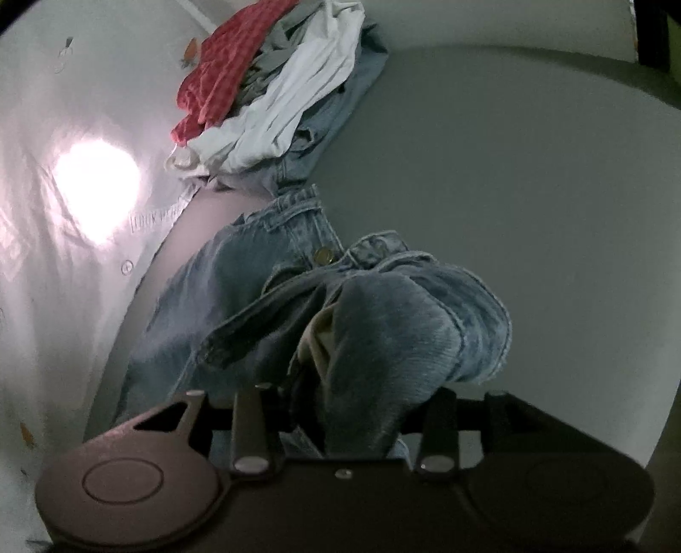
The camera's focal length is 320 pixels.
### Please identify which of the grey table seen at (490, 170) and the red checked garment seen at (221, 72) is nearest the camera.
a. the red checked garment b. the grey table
b

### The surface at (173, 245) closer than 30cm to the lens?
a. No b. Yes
a

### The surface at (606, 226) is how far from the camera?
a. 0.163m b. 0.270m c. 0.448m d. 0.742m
a

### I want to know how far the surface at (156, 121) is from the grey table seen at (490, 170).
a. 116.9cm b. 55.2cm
b

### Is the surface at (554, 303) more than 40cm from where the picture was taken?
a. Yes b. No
b

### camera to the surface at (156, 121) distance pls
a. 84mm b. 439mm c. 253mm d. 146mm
b

